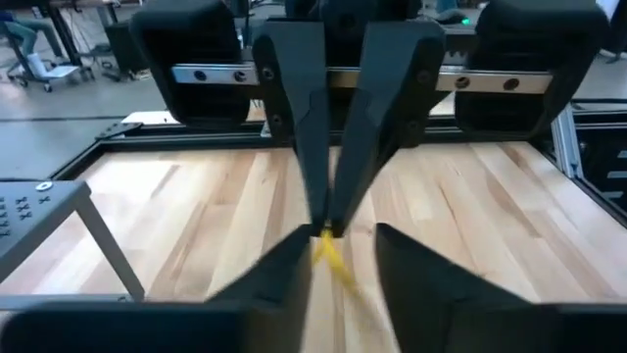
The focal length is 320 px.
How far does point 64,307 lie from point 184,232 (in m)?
0.37

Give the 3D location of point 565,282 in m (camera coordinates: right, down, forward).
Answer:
(0.235, 0.097, 0.295)

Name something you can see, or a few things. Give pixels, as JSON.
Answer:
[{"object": "thin yellow-tan rubber band", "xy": [333, 257]}]

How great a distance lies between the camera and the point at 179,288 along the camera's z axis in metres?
0.31

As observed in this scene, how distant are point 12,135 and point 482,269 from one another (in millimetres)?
3517

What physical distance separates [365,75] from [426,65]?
25 millimetres

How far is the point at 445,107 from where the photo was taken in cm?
61.9

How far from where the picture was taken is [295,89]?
0.12 m

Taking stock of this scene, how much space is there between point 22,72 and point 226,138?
15.053ft

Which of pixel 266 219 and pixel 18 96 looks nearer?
pixel 266 219

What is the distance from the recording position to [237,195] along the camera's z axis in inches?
17.05

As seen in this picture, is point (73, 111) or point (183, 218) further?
point (73, 111)

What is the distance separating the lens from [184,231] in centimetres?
37.8

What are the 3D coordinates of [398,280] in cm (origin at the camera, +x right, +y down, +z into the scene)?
(2.2, 2.7, 8.5)

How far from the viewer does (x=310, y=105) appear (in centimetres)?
11.1

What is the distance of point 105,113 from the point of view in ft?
9.59

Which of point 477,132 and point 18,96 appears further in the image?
point 18,96

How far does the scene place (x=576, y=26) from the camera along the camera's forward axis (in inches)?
4.36
